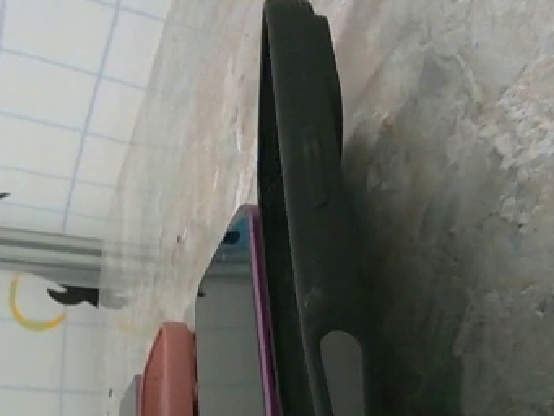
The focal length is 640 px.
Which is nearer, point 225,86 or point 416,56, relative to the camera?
point 416,56

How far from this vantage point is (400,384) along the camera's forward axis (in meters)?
0.123

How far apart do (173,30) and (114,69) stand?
108mm

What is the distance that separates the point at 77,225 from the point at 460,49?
25.65 inches

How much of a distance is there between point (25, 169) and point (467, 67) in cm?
58.9

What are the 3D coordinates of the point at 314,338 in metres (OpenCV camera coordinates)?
(0.005, 0.019, 0.090)

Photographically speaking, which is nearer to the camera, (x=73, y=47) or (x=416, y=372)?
(x=416, y=372)

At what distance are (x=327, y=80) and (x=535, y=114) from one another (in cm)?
3.9

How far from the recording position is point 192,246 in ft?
1.016

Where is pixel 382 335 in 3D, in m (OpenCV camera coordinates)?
(0.022, 0.027, 0.132)

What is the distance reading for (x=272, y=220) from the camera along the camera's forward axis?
7.02 inches

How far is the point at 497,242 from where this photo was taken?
10.2cm

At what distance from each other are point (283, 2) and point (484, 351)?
8.0 cm

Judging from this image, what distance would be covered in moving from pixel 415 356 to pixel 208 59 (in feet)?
0.804

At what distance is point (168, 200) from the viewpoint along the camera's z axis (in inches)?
15.11

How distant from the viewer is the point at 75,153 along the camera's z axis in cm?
62.4

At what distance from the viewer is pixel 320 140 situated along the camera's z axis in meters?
0.111

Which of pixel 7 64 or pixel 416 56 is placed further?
pixel 7 64

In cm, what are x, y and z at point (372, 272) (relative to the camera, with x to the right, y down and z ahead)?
(2.1, 1.4, 14.0)

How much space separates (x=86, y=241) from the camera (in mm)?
744

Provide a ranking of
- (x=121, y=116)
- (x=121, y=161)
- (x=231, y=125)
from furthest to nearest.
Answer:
1. (x=121, y=161)
2. (x=121, y=116)
3. (x=231, y=125)

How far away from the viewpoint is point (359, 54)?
6.52 inches

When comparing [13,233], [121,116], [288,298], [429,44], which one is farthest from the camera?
[13,233]
